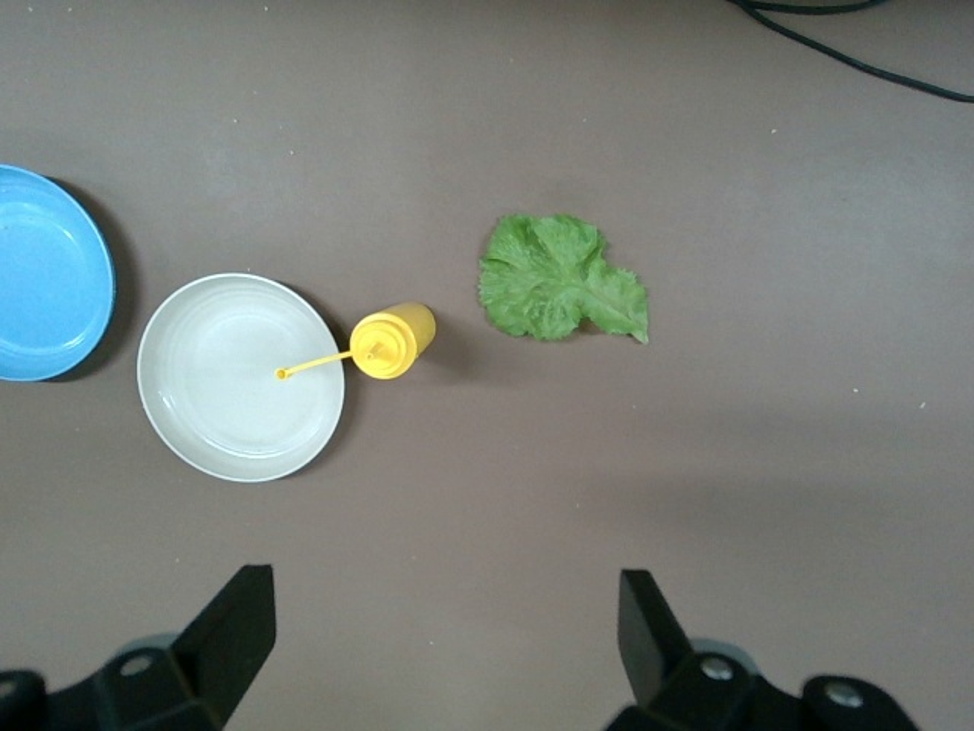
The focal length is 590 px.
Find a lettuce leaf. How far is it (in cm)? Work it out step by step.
Pixel: (556, 277)
Endpoints: (479, 275), (639, 280)
Size in the image = √((639 − 479)² + (280 − 275)²) = 160 px
Real size ≈ 14.5 cm
Depth = focal length × real size / size in the image = 590 × 14.5 / 160 = 53.5 cm
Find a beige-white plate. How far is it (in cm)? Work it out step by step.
Pixel: (241, 376)
Endpoints: (241, 273), (241, 482)
Size in the image = 482 − 273 = 209 px
Real size ≈ 19.9 cm
Depth = focal length × real size / size in the image = 590 × 19.9 / 209 = 56.2 cm
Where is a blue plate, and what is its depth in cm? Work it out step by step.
Pixel: (46, 274)
Endpoints: (58, 186), (58, 375)
Size in the image = 375 − 186 = 189 px
Real size ≈ 17.4 cm
Depth = focal length × real size / size in the image = 590 × 17.4 / 189 = 54.3 cm
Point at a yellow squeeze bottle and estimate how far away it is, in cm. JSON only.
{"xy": [393, 340], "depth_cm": 40.6}
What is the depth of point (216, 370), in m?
0.565
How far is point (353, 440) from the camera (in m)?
0.578
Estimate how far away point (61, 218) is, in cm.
54.0
